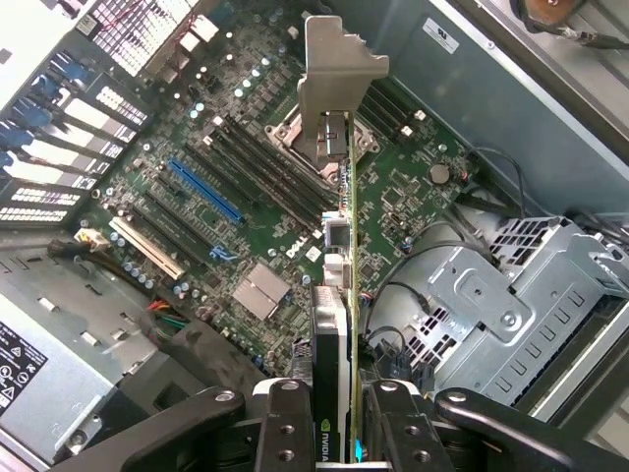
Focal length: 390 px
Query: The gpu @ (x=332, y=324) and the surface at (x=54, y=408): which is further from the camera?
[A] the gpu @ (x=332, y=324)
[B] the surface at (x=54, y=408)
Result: [B] the surface at (x=54, y=408)
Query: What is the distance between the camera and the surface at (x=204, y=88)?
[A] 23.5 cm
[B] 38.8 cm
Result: [B] 38.8 cm
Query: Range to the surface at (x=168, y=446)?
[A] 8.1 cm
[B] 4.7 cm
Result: [A] 8.1 cm
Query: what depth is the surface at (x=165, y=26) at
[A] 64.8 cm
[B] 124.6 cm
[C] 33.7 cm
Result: [C] 33.7 cm
